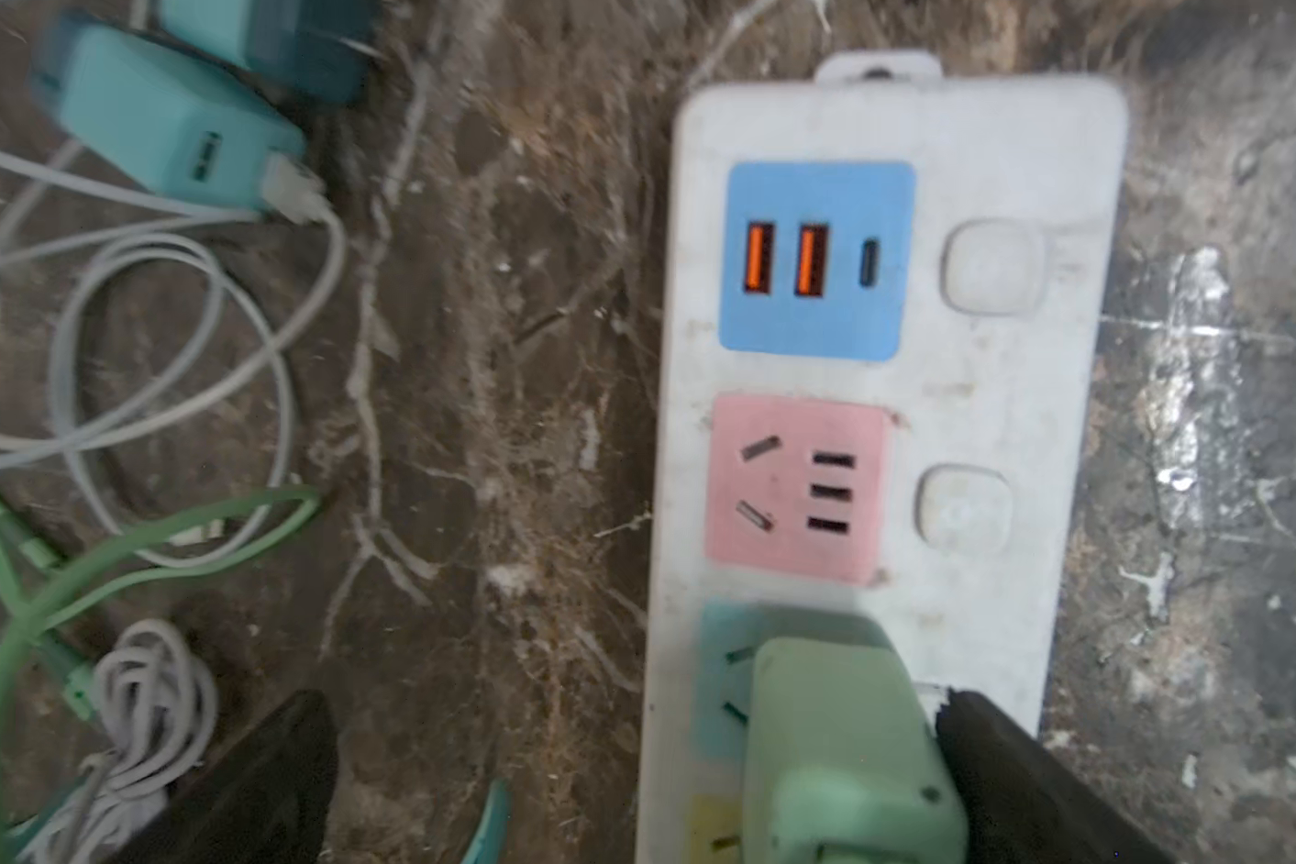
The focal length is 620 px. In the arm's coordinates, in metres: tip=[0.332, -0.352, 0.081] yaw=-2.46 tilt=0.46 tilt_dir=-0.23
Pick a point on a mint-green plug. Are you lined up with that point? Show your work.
Mint-green plug: pixel (842, 738)
Going straight down, the gripper lands at: (688, 607)
Offset right in the image ≈ 0.030 m
Offset up in the image ≈ 0.004 m
Image right, in the arm's axes = (cos(yaw), sin(yaw)) = (cos(-2.46), sin(-2.46)) = (-0.777, -0.630)
Image up, in the arm's axes = (-sin(yaw), cos(yaw)) = (0.630, -0.777)
Move = offset right · image right + offset up · image up = 0.030 · (-0.777, -0.630) + 0.004 · (0.630, -0.777) = (-0.021, -0.022) m
Goal = tip + move = (0.332, -0.352) + (-0.021, -0.022) = (0.311, -0.374) m
Distance to move = √((-0.021)² + (-0.022)²) = 0.030 m
Lined up (within 0.02 m)? 0.030 ≥ 0.02, so no
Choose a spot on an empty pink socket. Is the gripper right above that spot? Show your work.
Empty pink socket: pixel (796, 491)
Going straight down, the gripper lands at: (688, 607)
Offset right in the image ≈ 0.022 m
Offset up in the image ≈ 0.026 m
Image right, in the arm's axes = (cos(yaw), sin(yaw)) = (cos(-2.46), sin(-2.46)) = (-0.777, -0.630)
Image up, in the arm's axes = (-sin(yaw), cos(yaw)) = (0.630, -0.777)
Move = offset right · image right + offset up · image up = 0.022 · (-0.777, -0.630) + 0.026 · (0.630, -0.777) = (-0.001, -0.034) m
Goal = tip + move = (0.332, -0.352) + (-0.001, -0.034) = (0.331, -0.386) m
Distance to move = √((-0.001)² + (-0.034)²) = 0.034 m
Lined up (within 0.02 m)? 0.034 ≥ 0.02, so no
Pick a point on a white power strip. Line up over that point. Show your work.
White power strip: pixel (1005, 394)
Going straight down, the gripper lands at: (688, 607)
Offset right in the image ≈ 0.058 m
Offset up in the image ≈ 0.044 m
Image right, in the arm's axes = (cos(yaw), sin(yaw)) = (cos(-2.46), sin(-2.46)) = (-0.777, -0.630)
Image up, in the arm's axes = (-sin(yaw), cos(yaw)) = (0.630, -0.777)
Move = offset right · image right + offset up · image up = 0.058 · (-0.777, -0.630) + 0.044 · (0.630, -0.777) = (-0.017, -0.071) m
Goal = tip + move = (0.332, -0.352) + (-0.017, -0.071) = (0.315, -0.423) m
Distance to move = √((-0.017)² + (-0.071)²) = 0.073 m
Lined up before moving (within 0.02 m)? 0.073 ≥ 0.02, so no
